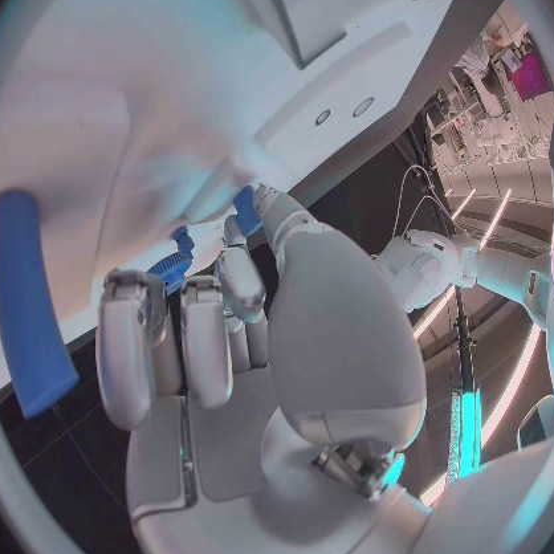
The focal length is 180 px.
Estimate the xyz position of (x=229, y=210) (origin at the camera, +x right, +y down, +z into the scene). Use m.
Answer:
(-0.041, -0.046, 0.147)

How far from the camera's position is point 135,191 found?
2.49 inches

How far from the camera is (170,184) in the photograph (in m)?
0.079

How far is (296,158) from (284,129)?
51 millimetres

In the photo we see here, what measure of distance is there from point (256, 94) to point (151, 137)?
4.8 cm

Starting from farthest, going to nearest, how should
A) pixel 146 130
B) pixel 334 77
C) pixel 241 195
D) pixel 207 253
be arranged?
pixel 207 253
pixel 241 195
pixel 334 77
pixel 146 130

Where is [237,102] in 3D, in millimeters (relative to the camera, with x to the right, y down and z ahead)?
(-18, -61, 62)

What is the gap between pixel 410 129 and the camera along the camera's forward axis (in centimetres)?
45.6

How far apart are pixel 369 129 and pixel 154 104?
0.905 ft

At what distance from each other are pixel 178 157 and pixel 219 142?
0.022 metres

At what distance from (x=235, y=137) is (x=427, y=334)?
3.521 m

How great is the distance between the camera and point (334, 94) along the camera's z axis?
8.1 cm

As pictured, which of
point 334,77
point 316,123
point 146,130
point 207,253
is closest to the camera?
point 146,130

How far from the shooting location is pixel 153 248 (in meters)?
0.121

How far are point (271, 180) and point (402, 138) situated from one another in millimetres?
658

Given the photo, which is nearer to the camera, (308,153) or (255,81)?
(255,81)

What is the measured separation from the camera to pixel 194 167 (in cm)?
8.2

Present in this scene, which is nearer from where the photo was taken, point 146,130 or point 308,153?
point 146,130

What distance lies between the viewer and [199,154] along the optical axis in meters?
0.076

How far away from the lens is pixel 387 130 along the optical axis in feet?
0.923

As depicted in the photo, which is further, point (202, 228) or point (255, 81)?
point (202, 228)

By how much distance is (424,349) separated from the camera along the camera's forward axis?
2350 millimetres

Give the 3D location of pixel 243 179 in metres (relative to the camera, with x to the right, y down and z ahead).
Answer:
(-0.025, -0.056, 0.120)
